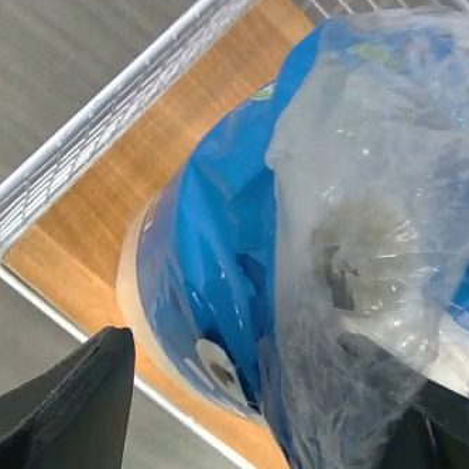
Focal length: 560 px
the bottom board located at (101, 206) is the destination; in depth from the camera, the blue-wrapped roll located at (219, 263) goes farther
In image coordinates, the bottom board located at (101, 206) lies on the following side of the gripper: left.
The side of the image the blue-wrapped roll located at (219, 263) must move toward to reach the bottom board located at (101, 206) is the left.
